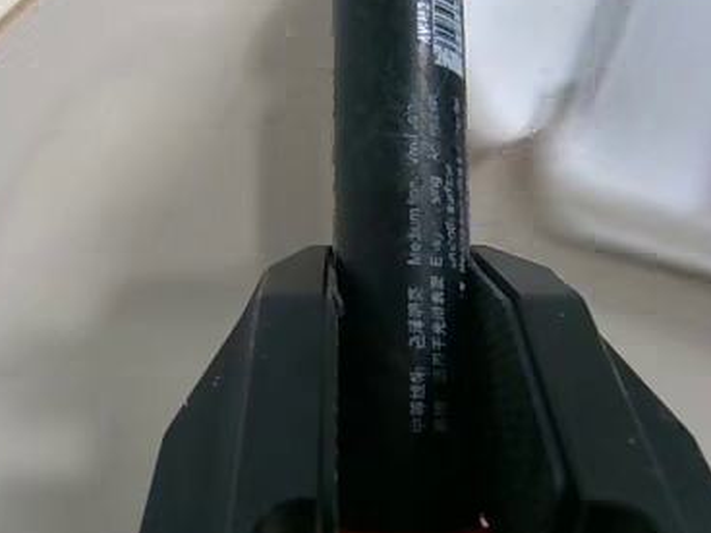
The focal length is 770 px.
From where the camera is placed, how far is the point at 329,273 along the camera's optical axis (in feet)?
0.299

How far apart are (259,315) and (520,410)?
2.7 centimetres

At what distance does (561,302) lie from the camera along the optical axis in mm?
78

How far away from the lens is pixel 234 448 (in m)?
0.062

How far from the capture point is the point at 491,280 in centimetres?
8.6

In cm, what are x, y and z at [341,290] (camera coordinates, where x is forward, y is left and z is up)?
(9.0, 0.2, -0.3)

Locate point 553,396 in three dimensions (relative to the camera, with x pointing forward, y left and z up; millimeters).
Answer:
(65, -17, -11)

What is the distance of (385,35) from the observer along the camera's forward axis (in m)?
0.098

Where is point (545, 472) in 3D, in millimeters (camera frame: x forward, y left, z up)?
(62, -15, -16)

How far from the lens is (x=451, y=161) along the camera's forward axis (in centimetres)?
9.4

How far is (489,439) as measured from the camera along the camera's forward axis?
0.079m

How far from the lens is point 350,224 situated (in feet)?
0.304

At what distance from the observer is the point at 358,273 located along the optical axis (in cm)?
8.9

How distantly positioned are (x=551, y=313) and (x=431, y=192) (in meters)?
0.023
